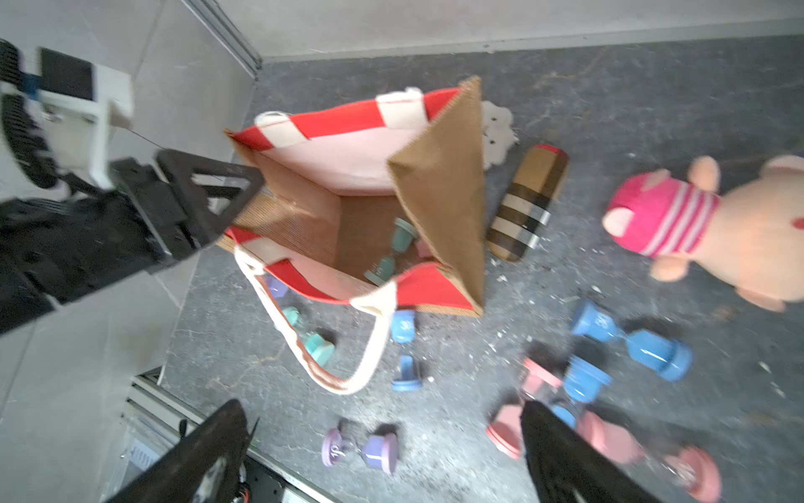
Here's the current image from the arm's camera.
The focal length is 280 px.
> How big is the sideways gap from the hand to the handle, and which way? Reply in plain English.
In the left-right direction, the handle is displaced from the claw by 1.0 cm left.
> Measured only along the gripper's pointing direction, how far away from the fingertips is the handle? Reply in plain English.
Looking down the gripper's axis, the fingertips are behind the handle by 10.0 cm.
